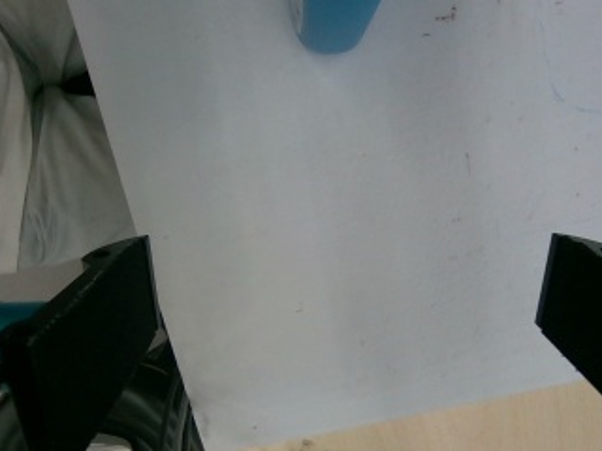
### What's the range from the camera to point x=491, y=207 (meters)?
0.287

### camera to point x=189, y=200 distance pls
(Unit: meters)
0.288

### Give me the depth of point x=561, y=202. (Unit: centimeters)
28.6

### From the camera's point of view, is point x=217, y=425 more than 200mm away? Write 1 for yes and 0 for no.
1

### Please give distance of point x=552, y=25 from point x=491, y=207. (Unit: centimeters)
12.6

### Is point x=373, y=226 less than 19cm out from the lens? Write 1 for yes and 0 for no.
0

